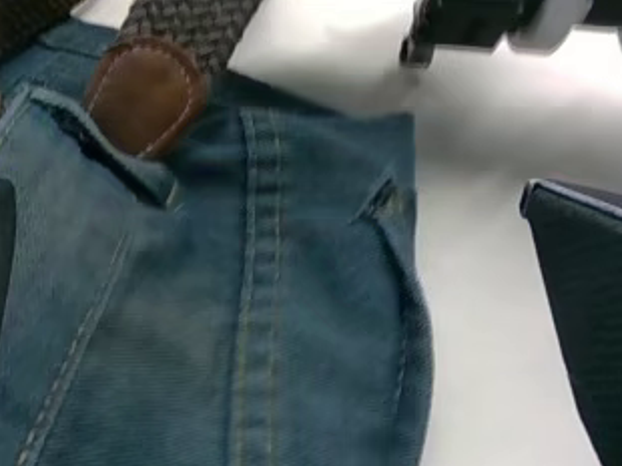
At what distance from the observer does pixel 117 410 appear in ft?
0.56

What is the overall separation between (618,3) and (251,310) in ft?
0.50

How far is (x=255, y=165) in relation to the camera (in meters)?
0.24

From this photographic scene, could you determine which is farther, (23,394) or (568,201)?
(23,394)

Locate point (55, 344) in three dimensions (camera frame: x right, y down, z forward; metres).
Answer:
(-0.059, 0.026, 0.176)

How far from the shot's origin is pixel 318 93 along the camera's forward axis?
29.6cm

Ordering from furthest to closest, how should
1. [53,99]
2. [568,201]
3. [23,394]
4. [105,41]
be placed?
[105,41] → [53,99] → [23,394] → [568,201]

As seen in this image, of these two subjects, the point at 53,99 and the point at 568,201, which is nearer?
the point at 568,201

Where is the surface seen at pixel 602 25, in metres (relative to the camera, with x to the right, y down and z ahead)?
(0.094, -0.067, 0.267)

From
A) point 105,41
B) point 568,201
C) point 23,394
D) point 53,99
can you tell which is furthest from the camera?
point 105,41

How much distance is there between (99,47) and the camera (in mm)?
267

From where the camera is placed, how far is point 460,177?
0.28 metres

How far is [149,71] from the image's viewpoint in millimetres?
224

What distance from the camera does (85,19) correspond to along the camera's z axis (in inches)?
11.29

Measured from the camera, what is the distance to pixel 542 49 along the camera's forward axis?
10.62 inches

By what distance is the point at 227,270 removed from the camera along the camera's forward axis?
0.21 metres

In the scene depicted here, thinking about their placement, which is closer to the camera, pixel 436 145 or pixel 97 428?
pixel 97 428

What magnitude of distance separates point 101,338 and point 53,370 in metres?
0.01

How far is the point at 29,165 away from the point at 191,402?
0.246 ft

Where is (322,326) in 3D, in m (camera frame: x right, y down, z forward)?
(0.002, 0.024, 0.211)

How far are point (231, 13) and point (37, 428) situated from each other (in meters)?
0.13

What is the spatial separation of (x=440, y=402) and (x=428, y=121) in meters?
0.12

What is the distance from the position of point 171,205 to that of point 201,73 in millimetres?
40
